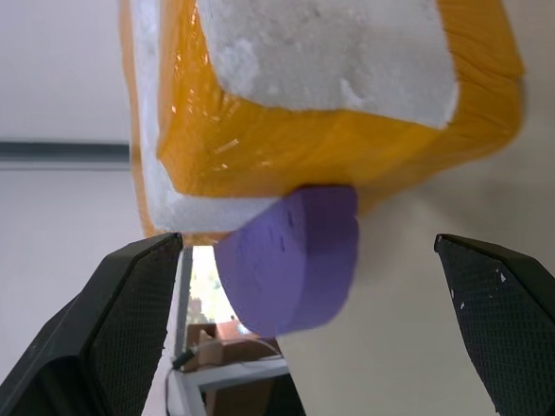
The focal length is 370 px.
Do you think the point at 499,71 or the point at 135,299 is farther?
the point at 499,71

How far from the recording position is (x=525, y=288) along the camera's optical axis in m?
0.07

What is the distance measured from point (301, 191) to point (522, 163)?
67 mm

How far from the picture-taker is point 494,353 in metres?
0.07

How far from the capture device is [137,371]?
7.0cm

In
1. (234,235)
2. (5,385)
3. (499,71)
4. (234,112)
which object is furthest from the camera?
(234,235)

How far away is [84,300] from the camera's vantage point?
0.208 feet

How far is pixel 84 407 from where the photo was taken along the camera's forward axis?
0.189ft

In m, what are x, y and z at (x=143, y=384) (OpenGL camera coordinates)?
(-0.027, -0.035, -0.073)

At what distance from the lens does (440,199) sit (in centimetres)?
13.7

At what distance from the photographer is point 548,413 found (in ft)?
0.20

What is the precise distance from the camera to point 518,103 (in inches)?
4.34

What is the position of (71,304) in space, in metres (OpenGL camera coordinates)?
(-0.036, -0.017, -0.064)

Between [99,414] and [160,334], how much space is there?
24 millimetres

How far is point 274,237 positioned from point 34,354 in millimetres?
91

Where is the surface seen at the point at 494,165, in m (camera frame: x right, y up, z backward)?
(0.069, 0.013, -0.118)

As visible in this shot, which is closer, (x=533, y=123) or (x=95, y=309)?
(x=95, y=309)

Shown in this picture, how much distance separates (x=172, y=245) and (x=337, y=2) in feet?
0.22

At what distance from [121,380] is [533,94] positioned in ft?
0.41

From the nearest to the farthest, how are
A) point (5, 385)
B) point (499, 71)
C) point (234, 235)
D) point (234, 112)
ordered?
point (5, 385) < point (234, 112) < point (499, 71) < point (234, 235)

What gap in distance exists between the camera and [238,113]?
0.07 metres

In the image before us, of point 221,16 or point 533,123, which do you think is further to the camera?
point 533,123

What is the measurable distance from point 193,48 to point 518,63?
9.3cm
